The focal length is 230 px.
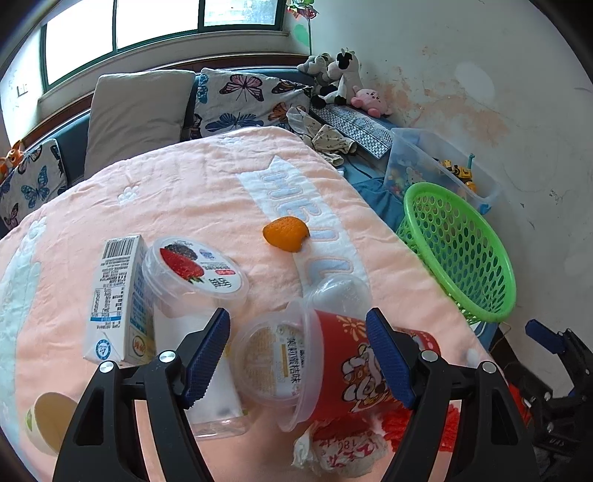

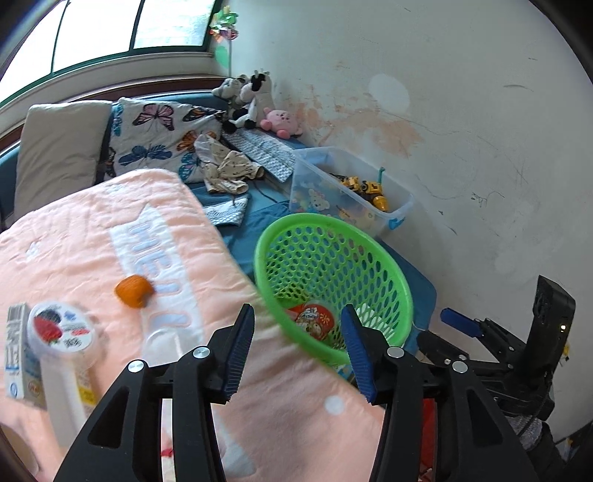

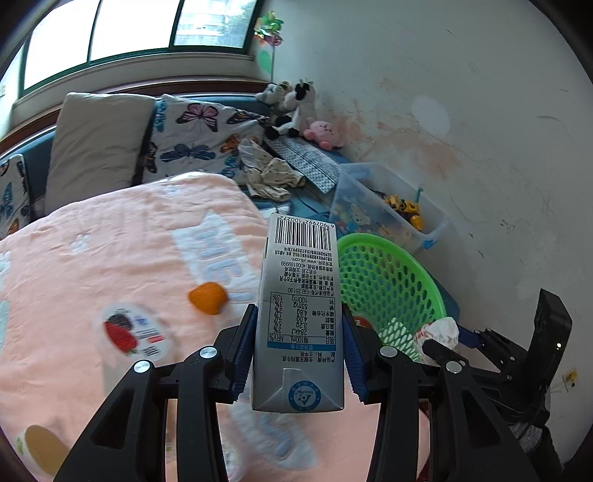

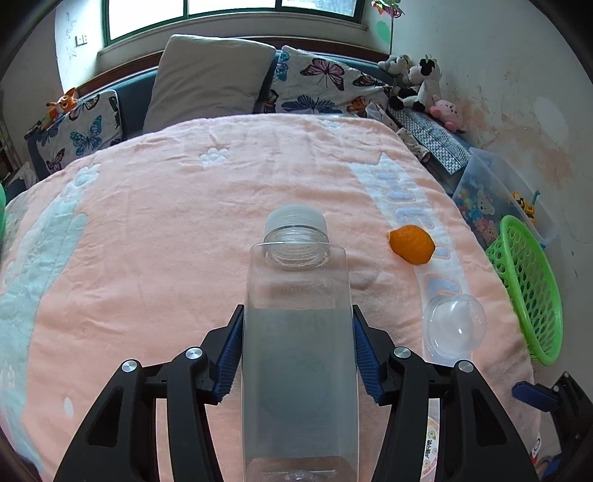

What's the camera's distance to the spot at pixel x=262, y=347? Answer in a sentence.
Looking through the camera, the spot at pixel x=262, y=347 is about 9.0 cm away.

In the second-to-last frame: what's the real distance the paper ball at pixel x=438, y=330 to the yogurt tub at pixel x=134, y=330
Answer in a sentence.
The paper ball at pixel x=438, y=330 and the yogurt tub at pixel x=134, y=330 are 30.1 cm apart.

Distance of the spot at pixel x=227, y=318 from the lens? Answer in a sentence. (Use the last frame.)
Measured from the camera, the spot at pixel x=227, y=318 is 16.1 cm away.

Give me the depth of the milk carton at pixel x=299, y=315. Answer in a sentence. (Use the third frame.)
The depth of the milk carton at pixel x=299, y=315 is 10.2 cm.

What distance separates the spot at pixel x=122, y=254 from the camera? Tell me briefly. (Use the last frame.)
The spot at pixel x=122, y=254 sits 18.0 cm from the camera.

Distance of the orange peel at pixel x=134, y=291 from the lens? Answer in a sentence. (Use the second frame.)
From where the picture was taken, the orange peel at pixel x=134, y=291 is about 20.4 cm away.

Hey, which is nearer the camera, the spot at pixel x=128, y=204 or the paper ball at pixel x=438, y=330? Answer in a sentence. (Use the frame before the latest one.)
Of the paper ball at pixel x=438, y=330 and the spot at pixel x=128, y=204, the one nearer the lens is the paper ball at pixel x=438, y=330.

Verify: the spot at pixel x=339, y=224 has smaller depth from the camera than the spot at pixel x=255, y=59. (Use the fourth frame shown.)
yep

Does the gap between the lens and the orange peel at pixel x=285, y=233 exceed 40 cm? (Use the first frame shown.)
nope

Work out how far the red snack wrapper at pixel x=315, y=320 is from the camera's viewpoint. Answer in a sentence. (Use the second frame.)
From the lens, the red snack wrapper at pixel x=315, y=320 is about 43.9 cm away.

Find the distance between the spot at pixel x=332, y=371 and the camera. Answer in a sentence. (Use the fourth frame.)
In camera coordinates, the spot at pixel x=332, y=371 has a depth of 8.6 cm.

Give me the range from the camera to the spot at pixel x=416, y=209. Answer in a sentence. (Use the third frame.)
From the lens, the spot at pixel x=416, y=209 is about 79.6 cm away.

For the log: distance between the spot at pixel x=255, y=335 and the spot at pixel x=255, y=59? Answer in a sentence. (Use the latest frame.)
A string stretched from the spot at pixel x=255, y=335 to the spot at pixel x=255, y=59 would measure 103.9 cm.

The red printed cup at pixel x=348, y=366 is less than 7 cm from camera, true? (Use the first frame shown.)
nope

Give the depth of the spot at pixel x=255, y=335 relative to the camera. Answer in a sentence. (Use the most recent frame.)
From where the picture was taken, the spot at pixel x=255, y=335 is about 9.3 cm away.

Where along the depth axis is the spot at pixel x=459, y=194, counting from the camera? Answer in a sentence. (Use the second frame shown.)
Relative to the camera, the spot at pixel x=459, y=194 sits at a depth of 65.7 cm.

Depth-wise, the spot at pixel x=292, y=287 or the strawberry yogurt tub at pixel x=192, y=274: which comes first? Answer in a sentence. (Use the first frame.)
Weighing the spot at pixel x=292, y=287 against the strawberry yogurt tub at pixel x=192, y=274 for camera distance, the nearer is the strawberry yogurt tub at pixel x=192, y=274.

